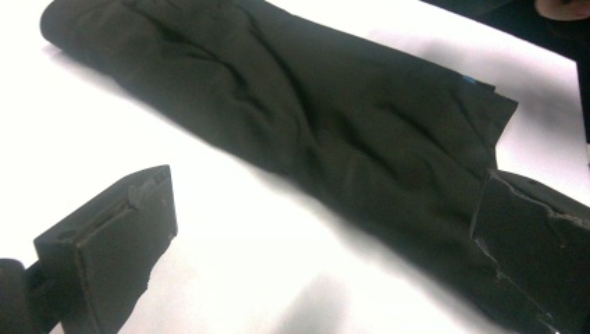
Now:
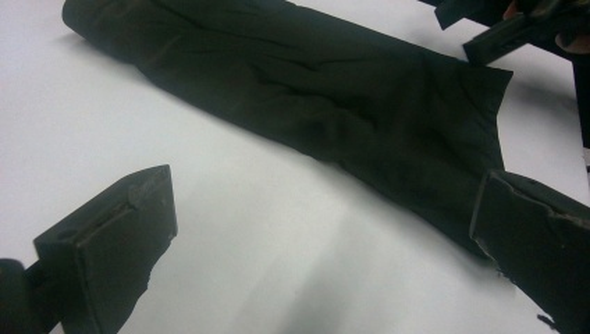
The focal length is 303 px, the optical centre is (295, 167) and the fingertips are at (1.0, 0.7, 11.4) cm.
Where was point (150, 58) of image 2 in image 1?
[128, 68]
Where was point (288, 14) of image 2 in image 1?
[277, 23]
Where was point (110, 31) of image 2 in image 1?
[87, 41]
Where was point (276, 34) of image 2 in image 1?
[263, 43]
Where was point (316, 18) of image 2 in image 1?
[306, 28]
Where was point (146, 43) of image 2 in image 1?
[125, 53]
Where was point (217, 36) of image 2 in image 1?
[201, 46]
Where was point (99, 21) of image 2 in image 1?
[76, 31]
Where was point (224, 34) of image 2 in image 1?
[208, 43]
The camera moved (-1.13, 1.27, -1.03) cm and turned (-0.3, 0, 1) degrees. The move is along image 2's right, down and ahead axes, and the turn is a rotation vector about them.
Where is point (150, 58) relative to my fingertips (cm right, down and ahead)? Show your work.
In image 1: (128, 68)
Lens distortion: small
Corrected for the turn = (128, 68) rotated by (0.3, 0, -1) degrees = (126, 69)
Shift in x = 126 - 150 = -24 px
Pixels from centre = 126 - 295 = -169 px
Depth = (focal length * move right - pixels from centre * move ahead) / shift = (303 * (-1.13) - (-169) * (-1.03)) / (-24) = (-342.39 - 174.07) / (-24) = -516.46 / (-24) = 21.5 cm
Right of the camera = (x - centre x) * depth / focal length = (150 - 295) * 21.5 / 303 = -10.3 cm
Down from the camera = (y - centre y) * depth / focal length = (58 - 167) * 21.5 / 303 = -7.7 cm
Offset = (right, down, depth) - fingertips = (-10.3, -7.7, 21.5) - (1.0, 0.7, 11.4) = (-11.3, -8.4, 10.1) cm
Between the fingers? no
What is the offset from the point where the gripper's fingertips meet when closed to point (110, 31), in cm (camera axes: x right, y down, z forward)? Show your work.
In image 1: (87, 41)
Lens distortion: small
Corrected for the turn = (87, 41) rotated by (0.3, 0, -1) degrees = (84, 43)
Shift in x = 84 - 110 = -26 px
Pixels from centre = 84 - 295 = -211 px
Depth = (focal length * move right - pixels from centre * move ahead) / shift = (303 * (-1.13) - (-211) * (-1.03)) / (-26) = (-342.39 - 217.33) / (-26) = -559.72 / (-26) = 21.5 cm
Right of the camera: about -13.2 cm
Down from the camera: about -9.8 cm
Offset = (right, down, depth) - fingertips = (-13.2, -9.8, 21.5) - (1.0, 0.7, 11.4) = (-14.2, -10.5, 10.1) cm
Between the fingers? no
